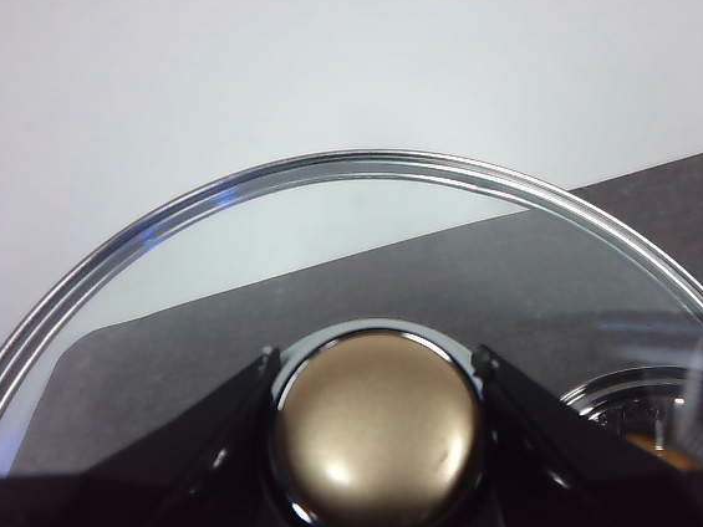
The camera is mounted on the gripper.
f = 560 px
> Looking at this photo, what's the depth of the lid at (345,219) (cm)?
85.1 cm
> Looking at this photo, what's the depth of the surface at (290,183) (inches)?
7.1 in
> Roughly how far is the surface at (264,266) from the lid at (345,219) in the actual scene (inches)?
5.8 in
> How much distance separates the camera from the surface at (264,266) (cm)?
88.2 cm
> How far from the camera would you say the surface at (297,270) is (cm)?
89.1 cm
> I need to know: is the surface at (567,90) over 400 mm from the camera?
yep
